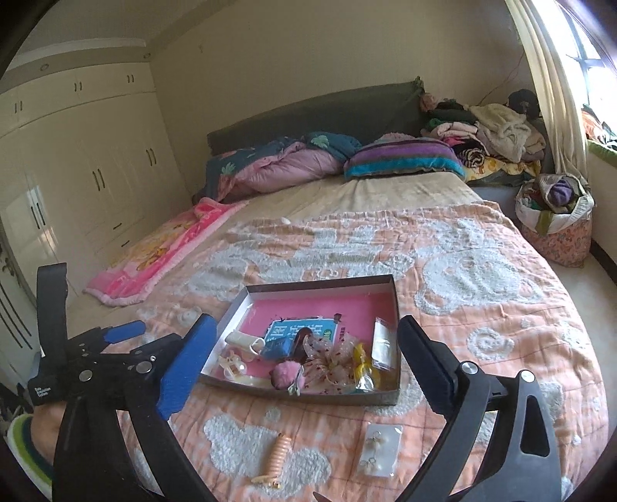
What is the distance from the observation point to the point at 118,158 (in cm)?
178.9

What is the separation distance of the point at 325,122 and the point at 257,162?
904 millimetres

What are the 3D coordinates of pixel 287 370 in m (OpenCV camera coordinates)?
(-0.023, 0.144, 0.264)

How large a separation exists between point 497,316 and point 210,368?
1.565ft

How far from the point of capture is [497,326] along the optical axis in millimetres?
259

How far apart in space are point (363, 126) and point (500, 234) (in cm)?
163.8

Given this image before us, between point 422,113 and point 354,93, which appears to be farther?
point 354,93

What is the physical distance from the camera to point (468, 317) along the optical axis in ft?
0.98

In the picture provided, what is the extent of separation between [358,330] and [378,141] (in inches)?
48.27

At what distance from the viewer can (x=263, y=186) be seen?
1.38m

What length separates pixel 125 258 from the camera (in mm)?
1095

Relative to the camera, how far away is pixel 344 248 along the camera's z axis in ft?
1.96

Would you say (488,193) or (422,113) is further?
(422,113)

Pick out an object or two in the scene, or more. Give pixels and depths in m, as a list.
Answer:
- quilted cloth bedspread [482, 278]: 0.358 m
- matt cardboard tray [304, 396]: 0.244 m

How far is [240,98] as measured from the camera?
2038 millimetres

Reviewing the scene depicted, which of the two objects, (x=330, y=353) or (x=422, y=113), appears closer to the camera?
(x=330, y=353)

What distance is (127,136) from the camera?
6.126 feet

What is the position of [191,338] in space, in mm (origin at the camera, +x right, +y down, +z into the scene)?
(-48, 35, 86)
